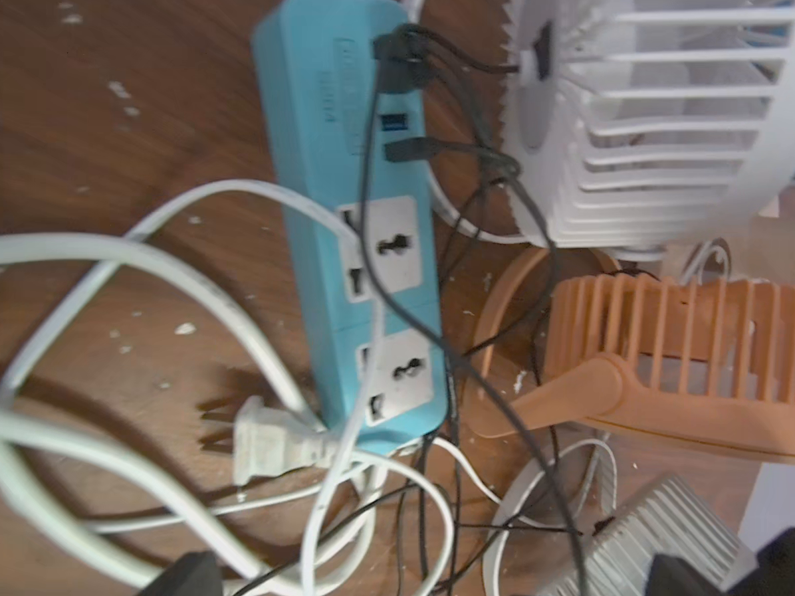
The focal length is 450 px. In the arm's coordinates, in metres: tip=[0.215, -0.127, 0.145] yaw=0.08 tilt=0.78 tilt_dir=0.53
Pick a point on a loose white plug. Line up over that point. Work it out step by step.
Loose white plug: at (267, 435)
Spot straight below the gripper: (232, 383)
Gap right in the image ~ 0.005 m
Gap up in the image ~ -0.013 m
Image right, in the arm's axes = (cos(yaw), sin(yaw)) = (cos(0.08), sin(0.08)) = (0.997, 0.080)
Image up, in the arm's axes = (-sin(yaw), cos(yaw)) = (-0.080, 0.997)
Move = gap right * image right + gap up * image up = 0.005 * (0.997, 0.080) + (-0.013) * (-0.080, 0.997) = (0.006, -0.013) m
New position = tip + move = (0.215, -0.127) + (0.006, -0.013) = (0.221, -0.140) m
Length of the move = sqrt(0.006**2 + (-0.013)**2) = 0.014 m
Lined up before the move (within 0.02 m)? 0.014 < 0.02, so yes
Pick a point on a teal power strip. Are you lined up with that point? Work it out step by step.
Teal power strip: at (343, 264)
Spot straight below the gripper: (232, 383)
Gap right in the image ~ 0.032 m
Gap up in the image ~ 0.047 m
Image right, in the arm's axes = (cos(yaw), sin(yaw)) = (cos(0.08), sin(0.08)) = (0.997, 0.080)
Image up, in the arm's axes = (-sin(yaw), cos(yaw)) = (-0.080, 0.997)
Move = gap right * image right + gap up * image up = 0.032 * (0.997, 0.080) + 0.047 * (-0.080, 0.997) = (0.028, 0.049) m
New position = tip + move = (0.215, -0.127) + (0.028, 0.049) = (0.243, -0.078) m
Length of the move = sqrt(0.028**2 + 0.049**2) = 0.056 m
Lined up (within 0.02 m)? 0.056 >= 0.02, so no
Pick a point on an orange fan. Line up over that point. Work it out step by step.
Orange fan: at (687, 353)
Spot straight below the gripper: (232, 383)
Gap right in the image ~ 0.131 m
Gap up in the image ~ 0.015 m
Image right, in the arm's axes = (cos(yaw), sin(yaw)) = (cos(0.08), sin(0.08)) = (0.997, 0.080)
Image up, in the arm's axes = (-sin(yaw), cos(yaw)) = (-0.080, 0.997)
Move = gap right * image right + gap up * image up = 0.131 * (0.997, 0.080) + 0.015 * (-0.080, 0.997) = (0.129, 0.025) m
New position = tip + move = (0.215, -0.127) + (0.129, 0.025) = (0.344, -0.102) m
Length of the move = sqrt(0.129**2 + 0.025**2) = 0.131 m
Lined up before the move (within 0.02 m)? 0.131 >= 0.02, so no
